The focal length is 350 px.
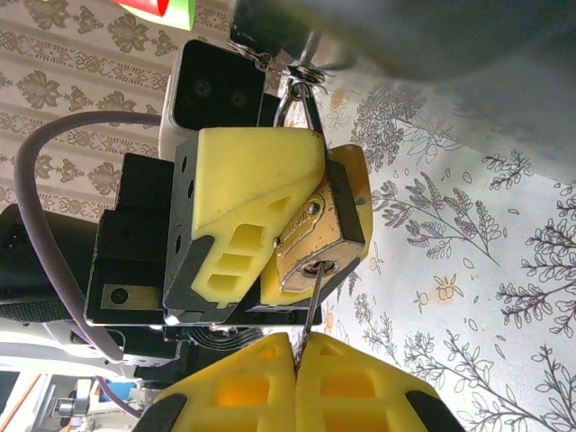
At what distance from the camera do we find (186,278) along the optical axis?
0.342 ft

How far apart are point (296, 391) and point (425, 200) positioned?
0.136m

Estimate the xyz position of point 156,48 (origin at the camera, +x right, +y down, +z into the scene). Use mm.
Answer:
(-260, -324, 673)

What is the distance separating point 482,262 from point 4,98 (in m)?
0.827

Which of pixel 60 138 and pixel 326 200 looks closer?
pixel 326 200

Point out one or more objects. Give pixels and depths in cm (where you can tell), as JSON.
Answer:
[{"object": "brass padlock", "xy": [320, 236], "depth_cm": 8.7}, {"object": "thin key", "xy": [310, 310]}]

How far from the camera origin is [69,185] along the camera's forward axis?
705 millimetres

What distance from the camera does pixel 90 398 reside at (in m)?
0.914

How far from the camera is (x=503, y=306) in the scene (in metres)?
0.122

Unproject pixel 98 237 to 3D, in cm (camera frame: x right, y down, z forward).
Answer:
(-7.3, 0.8, 13.3)

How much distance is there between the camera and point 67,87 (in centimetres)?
66.1

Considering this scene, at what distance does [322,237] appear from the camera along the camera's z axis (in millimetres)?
86

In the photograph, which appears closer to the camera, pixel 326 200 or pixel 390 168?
pixel 326 200

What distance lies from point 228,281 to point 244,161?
42 mm

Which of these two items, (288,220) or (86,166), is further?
(86,166)

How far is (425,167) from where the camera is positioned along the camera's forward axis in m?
0.180

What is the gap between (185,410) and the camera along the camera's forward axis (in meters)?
0.059

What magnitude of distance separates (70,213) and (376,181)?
708 millimetres
